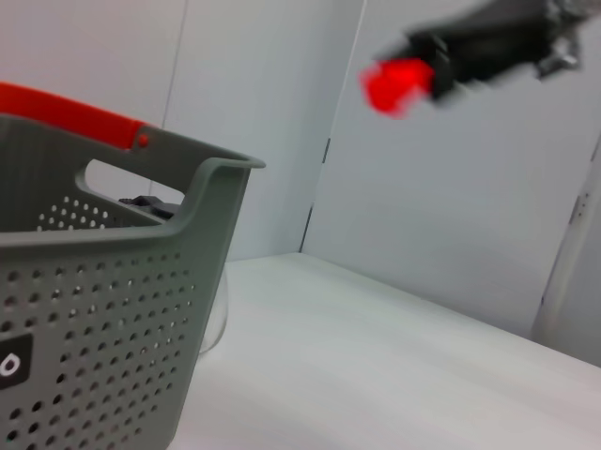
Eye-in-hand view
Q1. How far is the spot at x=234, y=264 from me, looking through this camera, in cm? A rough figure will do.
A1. 83 cm

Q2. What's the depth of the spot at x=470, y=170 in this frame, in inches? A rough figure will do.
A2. 35 in

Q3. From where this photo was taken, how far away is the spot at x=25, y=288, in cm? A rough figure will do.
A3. 22 cm

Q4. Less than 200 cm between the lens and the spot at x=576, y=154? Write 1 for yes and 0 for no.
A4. 1

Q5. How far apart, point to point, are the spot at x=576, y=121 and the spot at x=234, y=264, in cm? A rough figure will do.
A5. 53 cm

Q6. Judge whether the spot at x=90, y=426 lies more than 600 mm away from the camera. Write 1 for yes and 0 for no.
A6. 0

